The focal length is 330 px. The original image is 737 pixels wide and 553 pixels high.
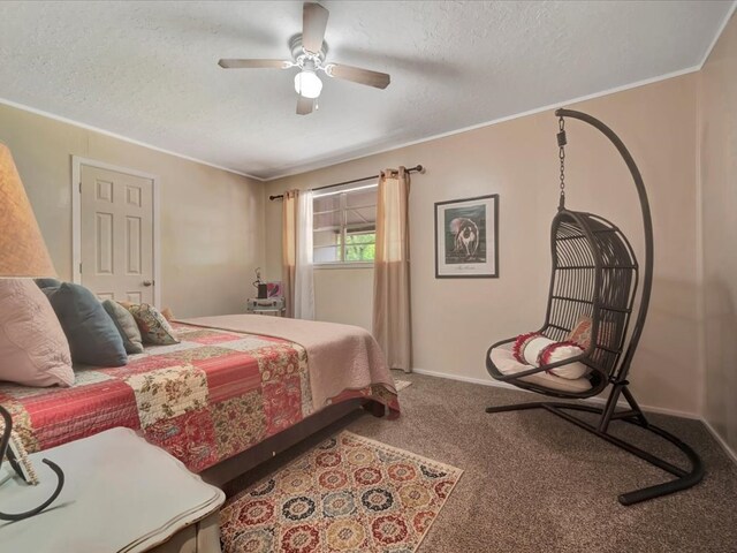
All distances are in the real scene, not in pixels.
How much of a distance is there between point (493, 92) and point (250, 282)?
3801 mm

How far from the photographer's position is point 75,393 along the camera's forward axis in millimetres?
1184

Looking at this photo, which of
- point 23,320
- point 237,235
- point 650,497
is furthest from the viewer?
point 237,235

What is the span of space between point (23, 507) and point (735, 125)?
3.21 metres

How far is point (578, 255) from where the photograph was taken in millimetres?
2635

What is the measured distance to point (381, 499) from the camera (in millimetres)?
1546

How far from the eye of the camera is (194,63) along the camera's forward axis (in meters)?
2.28

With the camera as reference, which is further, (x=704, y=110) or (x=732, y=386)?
(x=704, y=110)

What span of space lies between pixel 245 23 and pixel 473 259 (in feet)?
8.46

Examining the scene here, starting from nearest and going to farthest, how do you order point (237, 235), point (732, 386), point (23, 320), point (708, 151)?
point (23, 320) → point (732, 386) → point (708, 151) → point (237, 235)

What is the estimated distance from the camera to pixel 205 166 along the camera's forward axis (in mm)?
4211

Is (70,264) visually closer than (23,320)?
No

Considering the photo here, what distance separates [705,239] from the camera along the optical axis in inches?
88.4

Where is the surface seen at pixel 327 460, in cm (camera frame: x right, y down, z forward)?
(-23, 104, 187)

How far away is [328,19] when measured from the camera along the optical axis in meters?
1.90

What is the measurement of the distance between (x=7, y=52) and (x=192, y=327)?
2140mm

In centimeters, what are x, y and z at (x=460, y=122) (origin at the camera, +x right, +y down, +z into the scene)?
(89, -149, 319)

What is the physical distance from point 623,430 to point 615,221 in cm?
154

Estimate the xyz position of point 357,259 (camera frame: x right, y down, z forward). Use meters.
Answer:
(-0.14, -0.21, 4.14)

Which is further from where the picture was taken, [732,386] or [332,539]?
[732,386]

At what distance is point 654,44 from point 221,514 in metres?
3.60

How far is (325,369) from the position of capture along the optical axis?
2053mm

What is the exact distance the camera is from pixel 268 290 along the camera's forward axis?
4.52m
